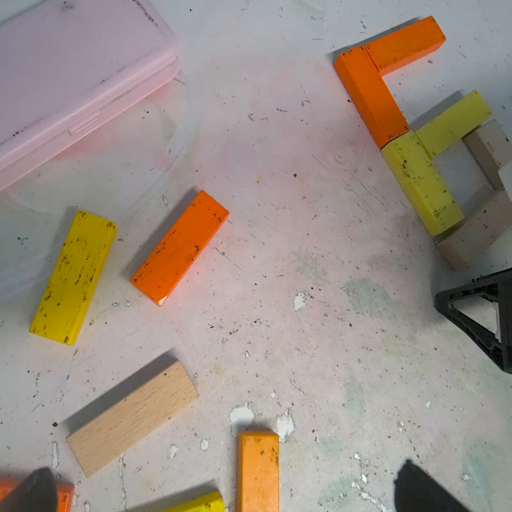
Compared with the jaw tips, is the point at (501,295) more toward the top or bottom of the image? top
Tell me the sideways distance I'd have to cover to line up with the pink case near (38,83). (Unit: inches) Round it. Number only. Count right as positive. -5
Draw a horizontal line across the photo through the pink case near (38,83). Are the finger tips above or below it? below
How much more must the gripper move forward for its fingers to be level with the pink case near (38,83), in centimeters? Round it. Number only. 22
